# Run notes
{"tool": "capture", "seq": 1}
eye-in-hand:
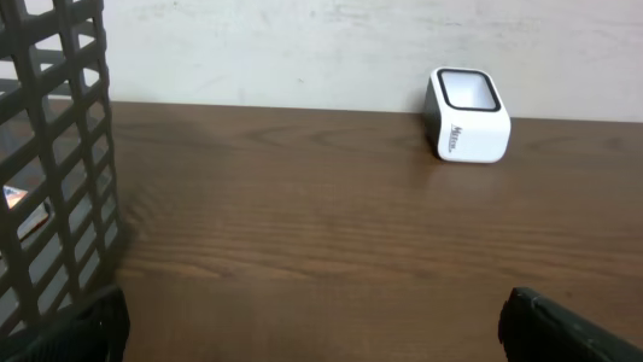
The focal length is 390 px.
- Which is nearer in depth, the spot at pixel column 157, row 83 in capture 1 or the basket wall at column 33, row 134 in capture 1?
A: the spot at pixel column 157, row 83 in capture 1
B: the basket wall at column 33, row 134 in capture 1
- B
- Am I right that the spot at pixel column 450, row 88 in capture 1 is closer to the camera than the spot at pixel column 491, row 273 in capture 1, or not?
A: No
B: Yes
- A
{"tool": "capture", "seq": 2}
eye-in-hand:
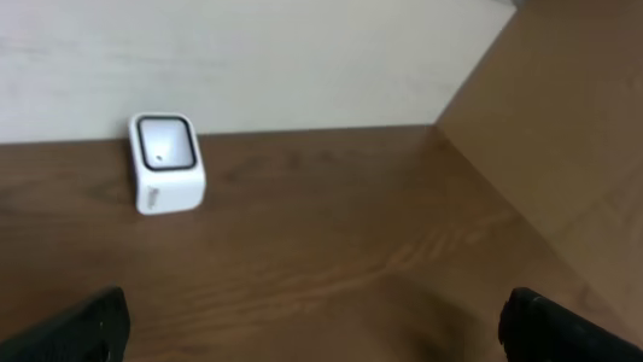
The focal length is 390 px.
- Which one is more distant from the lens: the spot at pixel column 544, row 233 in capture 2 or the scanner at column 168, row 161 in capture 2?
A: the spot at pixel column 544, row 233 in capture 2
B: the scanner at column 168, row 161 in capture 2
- A
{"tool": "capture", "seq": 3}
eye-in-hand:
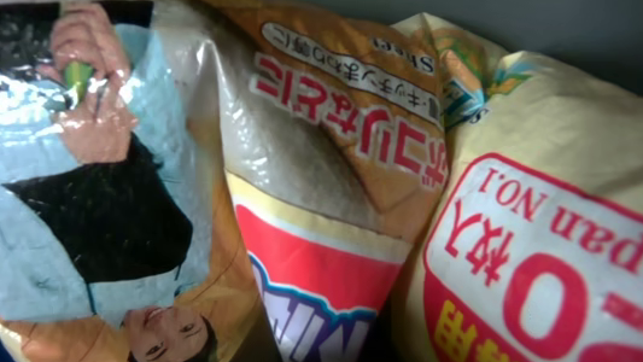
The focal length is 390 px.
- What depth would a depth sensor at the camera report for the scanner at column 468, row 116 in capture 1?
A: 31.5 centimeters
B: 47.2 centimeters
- B
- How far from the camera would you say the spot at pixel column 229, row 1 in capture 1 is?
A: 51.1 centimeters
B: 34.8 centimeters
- A
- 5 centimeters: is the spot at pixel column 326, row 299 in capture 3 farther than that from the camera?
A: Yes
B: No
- A
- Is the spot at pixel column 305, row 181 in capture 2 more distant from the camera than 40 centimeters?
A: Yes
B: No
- A
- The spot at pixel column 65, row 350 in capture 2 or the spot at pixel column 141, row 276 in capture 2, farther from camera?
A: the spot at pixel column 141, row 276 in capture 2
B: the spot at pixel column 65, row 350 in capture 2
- A
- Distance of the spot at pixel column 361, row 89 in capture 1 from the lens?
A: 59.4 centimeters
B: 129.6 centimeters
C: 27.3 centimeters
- A
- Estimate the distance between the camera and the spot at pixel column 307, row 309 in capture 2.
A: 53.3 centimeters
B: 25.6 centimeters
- A
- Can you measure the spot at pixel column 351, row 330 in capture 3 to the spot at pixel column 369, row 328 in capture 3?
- 0.7 centimeters
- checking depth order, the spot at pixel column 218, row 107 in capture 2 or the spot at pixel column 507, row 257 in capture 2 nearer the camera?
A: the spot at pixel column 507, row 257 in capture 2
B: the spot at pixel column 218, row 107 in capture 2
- B
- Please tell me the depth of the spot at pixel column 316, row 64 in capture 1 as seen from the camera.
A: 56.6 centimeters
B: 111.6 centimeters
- A
